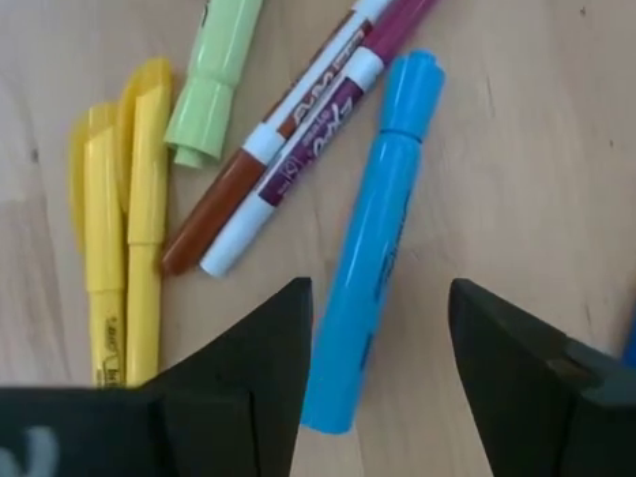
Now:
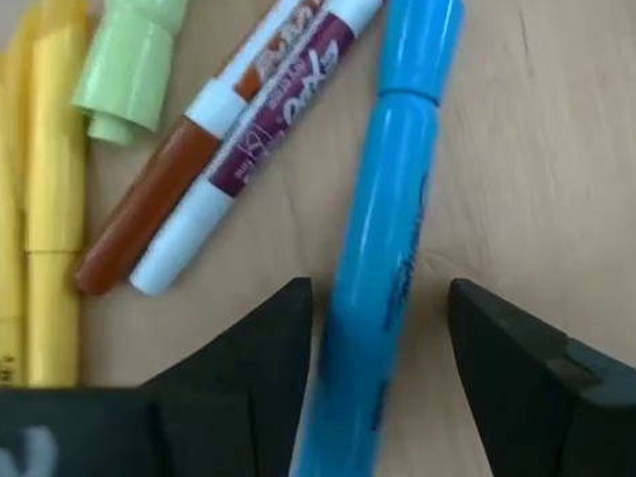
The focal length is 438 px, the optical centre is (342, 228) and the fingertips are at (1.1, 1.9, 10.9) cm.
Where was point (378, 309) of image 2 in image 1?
[372, 285]
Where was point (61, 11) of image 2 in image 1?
[155, 75]
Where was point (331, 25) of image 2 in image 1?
[347, 85]
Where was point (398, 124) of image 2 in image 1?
[390, 155]
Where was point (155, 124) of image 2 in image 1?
[219, 154]
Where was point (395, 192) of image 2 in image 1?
[385, 203]
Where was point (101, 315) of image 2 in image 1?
[178, 290]
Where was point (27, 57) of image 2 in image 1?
[132, 107]
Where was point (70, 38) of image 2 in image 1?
[160, 94]
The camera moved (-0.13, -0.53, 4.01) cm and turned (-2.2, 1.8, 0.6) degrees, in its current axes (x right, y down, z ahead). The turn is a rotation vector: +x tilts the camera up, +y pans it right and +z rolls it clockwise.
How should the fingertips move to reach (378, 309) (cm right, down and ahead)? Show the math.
In image 1: (372, 285)
Lens distortion: small
With the camera's turn undone = (372, 285) rotated by (2.2, -1.8, -0.6) degrees = (359, 268)
Disparity in y = 268 - 309 = -41 px
Pixels from centre = 268 - 228 = 40 px
Depth = (focal length * move down - pixels from centre * move ahead) / disparity = (438 * (-0.53) - 40 * 4.01) / (-41) = (-232.14 - 160.4) / (-41) = -392.54 / (-41) = 9.6 cm
Right of the camera = (x - centre x) * depth / focal length = (378 - 342) * 9.6 / 438 = 0.8 cm
Down from the camera = (y - centre y) * depth / focal length = (309 - 228) * 9.6 / 438 = 1.8 cm
Offset = (right, down, depth) - fingertips = (0.8, 1.8, 9.6) - (1.1, 1.9, 10.9) = (-0.3, -0.1, -1.3) cm
Is that point where the fingertips would close? yes
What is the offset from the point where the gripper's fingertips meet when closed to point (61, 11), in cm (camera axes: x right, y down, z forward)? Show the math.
In image 1: (155, 75)
Lens distortion: small
With the camera's turn undone = (155, 75) rotated by (2.2, -1.8, -0.6) degrees = (134, 56)
Disparity in x = 134 - 61 = 73 px
Pixels from centre = 134 - 342 = -208 px
Depth = (focal length * move right - pixels from centre * move ahead) / disparity = (438 * (-0.13) - (-208) * 4.01) / 73 = (-56.94 - (-834.08)) / 73 = 777.14 / 73 = 10.6 cm
Right of the camera = (x - centre x) * depth / focal length = (61 - 342) * 10.6 / 438 = -6.8 cm
Down from the camera = (y - centre y) * depth / focal length = (11 - 228) * 10.6 / 438 = -5.3 cm
Offset = (right, down, depth) - fingertips = (-6.8, -5.3, 10.6) - (1.1, 1.9, 10.9) = (-7.9, -7.2, -0.3) cm
Is that point where the fingertips would close? no
